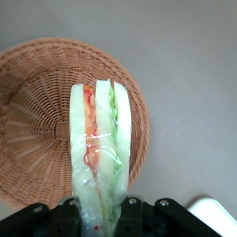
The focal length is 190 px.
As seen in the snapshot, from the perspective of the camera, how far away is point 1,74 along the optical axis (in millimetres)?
310

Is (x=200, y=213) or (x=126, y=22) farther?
(x=200, y=213)

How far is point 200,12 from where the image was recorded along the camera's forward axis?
13.51 inches

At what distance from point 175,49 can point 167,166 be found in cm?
22.5

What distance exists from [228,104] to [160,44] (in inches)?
6.91

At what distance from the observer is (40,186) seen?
13.87 inches

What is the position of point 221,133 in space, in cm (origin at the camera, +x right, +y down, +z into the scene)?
(20.5, 3.0, 36.6)

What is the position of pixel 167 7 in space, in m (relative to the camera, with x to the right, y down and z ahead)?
(0.090, -0.201, 0.342)

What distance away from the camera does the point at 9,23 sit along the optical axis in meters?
0.344

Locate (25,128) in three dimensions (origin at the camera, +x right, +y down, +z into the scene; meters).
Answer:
(-0.163, 0.017, 0.346)

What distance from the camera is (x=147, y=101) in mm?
359

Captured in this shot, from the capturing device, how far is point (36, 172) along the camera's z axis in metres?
0.356

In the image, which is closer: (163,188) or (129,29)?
(129,29)

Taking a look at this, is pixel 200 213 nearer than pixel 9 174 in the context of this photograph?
No

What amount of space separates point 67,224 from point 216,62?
0.370m

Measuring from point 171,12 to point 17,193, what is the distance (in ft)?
1.363

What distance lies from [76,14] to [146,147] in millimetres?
262

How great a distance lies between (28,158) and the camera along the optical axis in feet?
1.151

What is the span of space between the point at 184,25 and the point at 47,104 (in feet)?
0.939

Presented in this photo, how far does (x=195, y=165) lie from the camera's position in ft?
1.223

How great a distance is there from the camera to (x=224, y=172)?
14.74 inches
